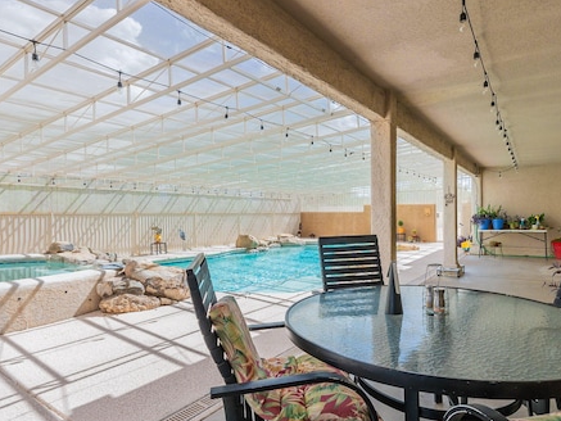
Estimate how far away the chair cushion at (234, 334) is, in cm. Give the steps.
Edges: (219, 299), (255, 380)
Physical span ≈ 31.6 cm
Span in the image = √((255 - 219)² + (380 - 299)²) = 89 px
Focal length ≈ 370 px
Depth = focal length × physical span / span in the image = 370 × 31.6 / 89 = 131.4 cm
